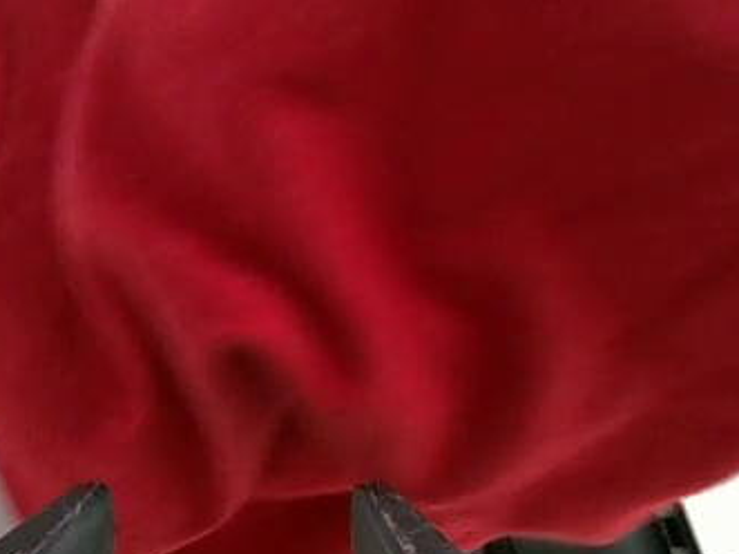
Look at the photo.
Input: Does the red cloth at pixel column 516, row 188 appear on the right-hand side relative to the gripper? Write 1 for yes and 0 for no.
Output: 1
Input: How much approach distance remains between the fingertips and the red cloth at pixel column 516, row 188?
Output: 2.8 cm in the pointing direction.
